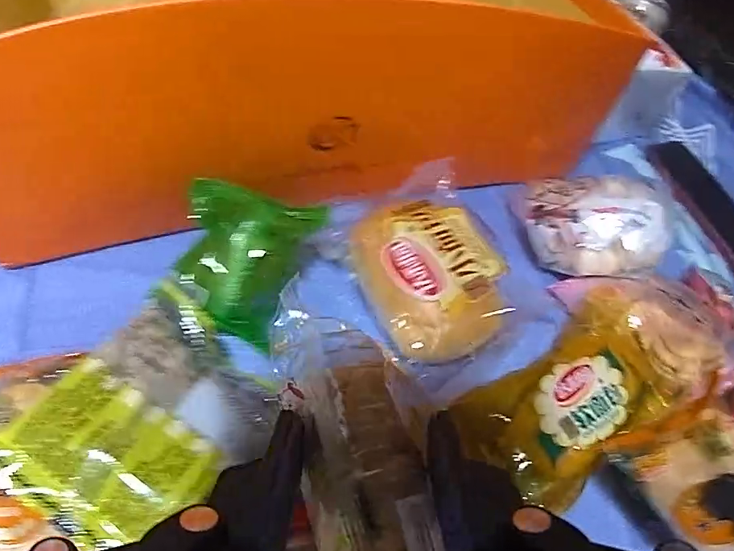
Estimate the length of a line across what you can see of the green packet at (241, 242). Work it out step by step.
Actual span ~ 5.4 cm
Edge pixels: (207, 319), (263, 195)
Span in pixels = sqrt((263 - 207)**2 + (319 - 195)**2) = 136 px
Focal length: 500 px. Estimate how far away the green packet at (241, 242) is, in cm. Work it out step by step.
Distance from the camera = focal length * actual span / span in pixels = 500 * 5.4 / 136 = 19.9 cm
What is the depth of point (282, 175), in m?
0.21
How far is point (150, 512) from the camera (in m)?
0.13
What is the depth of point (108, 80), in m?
0.14
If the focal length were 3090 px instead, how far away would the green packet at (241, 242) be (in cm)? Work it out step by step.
Distance from the camera = focal length * actual span / span in pixels = 3090 * 5.4 / 136 = 122.7 cm
